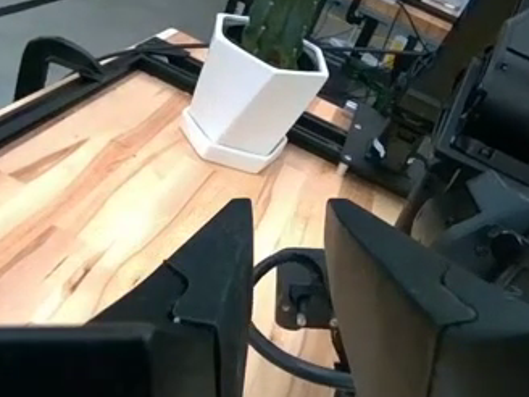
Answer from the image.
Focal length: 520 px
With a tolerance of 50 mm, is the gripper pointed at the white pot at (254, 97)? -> no
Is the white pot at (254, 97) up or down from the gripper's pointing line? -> For pointing at the white pot at (254, 97), the required vertical shift in the gripper's own frame is down.
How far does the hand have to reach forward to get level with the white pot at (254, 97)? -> Along where the gripper points, the separation between its tips and the white pot at (254, 97) is 43.3 cm.
